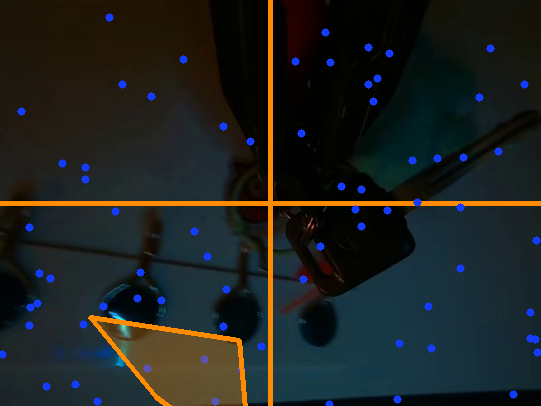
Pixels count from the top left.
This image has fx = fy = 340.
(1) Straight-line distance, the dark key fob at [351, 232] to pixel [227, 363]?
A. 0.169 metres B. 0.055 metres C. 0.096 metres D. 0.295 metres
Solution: C. 0.096 metres
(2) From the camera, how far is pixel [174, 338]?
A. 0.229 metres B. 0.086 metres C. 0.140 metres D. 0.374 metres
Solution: C. 0.140 metres
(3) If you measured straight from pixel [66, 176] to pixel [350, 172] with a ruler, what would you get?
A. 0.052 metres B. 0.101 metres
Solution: B. 0.101 metres
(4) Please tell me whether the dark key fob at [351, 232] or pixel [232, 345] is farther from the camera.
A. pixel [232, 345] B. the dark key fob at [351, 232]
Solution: A. pixel [232, 345]
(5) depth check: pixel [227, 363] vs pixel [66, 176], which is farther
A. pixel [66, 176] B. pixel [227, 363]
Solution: B. pixel [227, 363]
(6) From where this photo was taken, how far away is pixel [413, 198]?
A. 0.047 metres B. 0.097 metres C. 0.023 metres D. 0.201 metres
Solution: B. 0.097 metres
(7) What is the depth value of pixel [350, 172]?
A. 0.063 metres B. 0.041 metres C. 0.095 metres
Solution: C. 0.095 metres
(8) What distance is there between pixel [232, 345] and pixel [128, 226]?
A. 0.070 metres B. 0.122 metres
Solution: A. 0.070 metres
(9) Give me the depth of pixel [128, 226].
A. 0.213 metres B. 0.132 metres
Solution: B. 0.132 metres
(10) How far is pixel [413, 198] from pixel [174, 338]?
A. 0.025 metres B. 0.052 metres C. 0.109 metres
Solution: C. 0.109 metres
